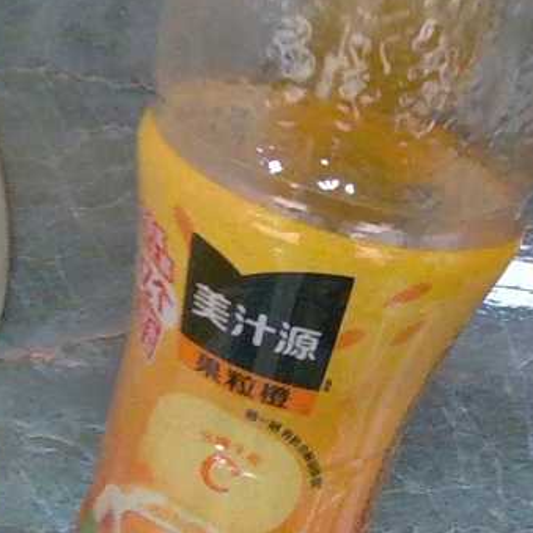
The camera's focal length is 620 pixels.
Input: Q: in the gripper's own frame, how should the end effector translate to align with the bottle @ (307, 345) in centimeters? Use a full sentence.
Output: The alignment correction needed for the bottle @ (307, 345) in the end effector's frame is 0.3 centimeters to the right and 1.9 centimeters up.
Input: Estimate how far from the lens the bottle @ (307, 345) is. (in centimeters) Tell me briefly.
Output: The bottle @ (307, 345) lies at roughly 8.4 centimeters from the camera.
